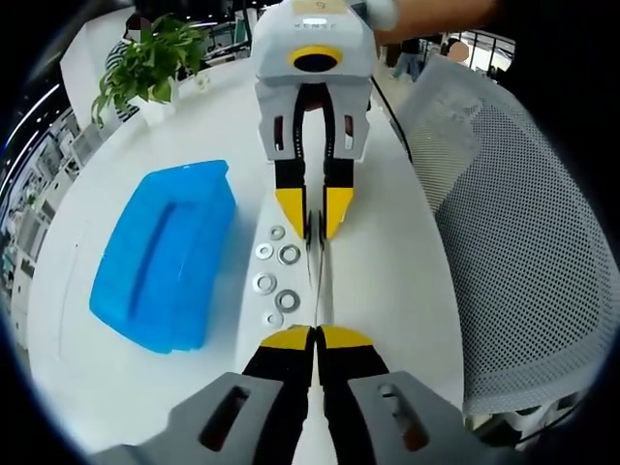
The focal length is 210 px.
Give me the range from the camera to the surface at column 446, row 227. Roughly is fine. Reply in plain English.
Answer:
From where the picture was taken, the surface at column 446, row 227 is about 21cm away.
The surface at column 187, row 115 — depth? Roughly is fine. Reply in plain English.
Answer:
The distance between the lens and the surface at column 187, row 115 is 40cm.
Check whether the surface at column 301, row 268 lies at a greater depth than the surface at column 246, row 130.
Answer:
no
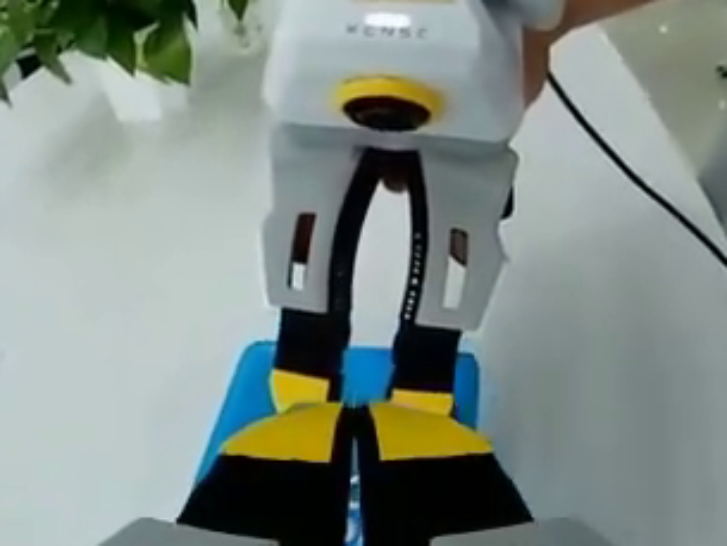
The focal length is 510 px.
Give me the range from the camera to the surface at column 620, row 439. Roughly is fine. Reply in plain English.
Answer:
From where the picture was taken, the surface at column 620, row 439 is about 24cm away.
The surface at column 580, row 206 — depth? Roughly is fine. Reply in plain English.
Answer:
The distance between the lens and the surface at column 580, row 206 is 38cm.
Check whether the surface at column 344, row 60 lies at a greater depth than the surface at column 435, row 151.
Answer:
no
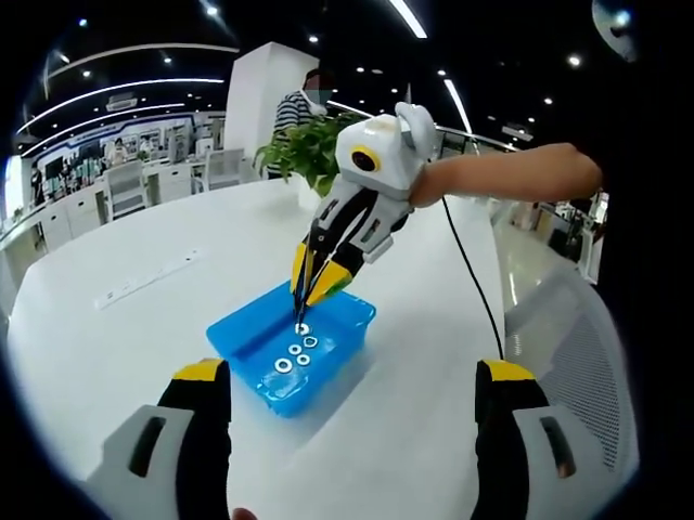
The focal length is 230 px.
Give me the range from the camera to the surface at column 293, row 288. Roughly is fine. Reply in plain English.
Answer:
From where the picture was taken, the surface at column 293, row 288 is about 21cm away.
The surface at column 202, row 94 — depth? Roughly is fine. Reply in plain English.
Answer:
The distance between the lens and the surface at column 202, row 94 is 326cm.
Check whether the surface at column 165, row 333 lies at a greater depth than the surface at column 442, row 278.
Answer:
no
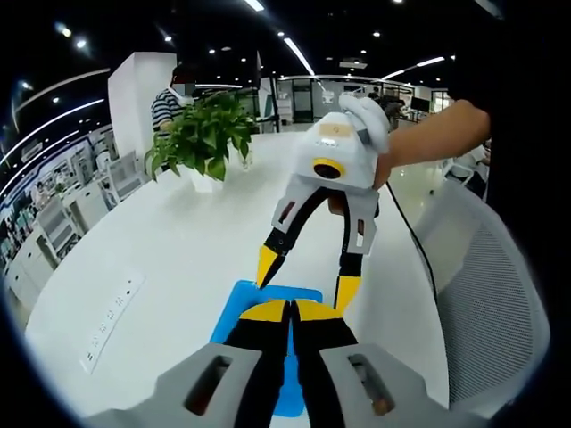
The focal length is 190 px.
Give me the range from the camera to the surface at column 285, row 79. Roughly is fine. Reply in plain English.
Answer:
From where the picture was taken, the surface at column 285, row 79 is about 513cm away.
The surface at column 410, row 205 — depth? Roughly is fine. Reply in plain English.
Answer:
The distance between the lens and the surface at column 410, row 205 is 191cm.
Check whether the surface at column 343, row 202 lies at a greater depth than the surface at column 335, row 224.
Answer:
no
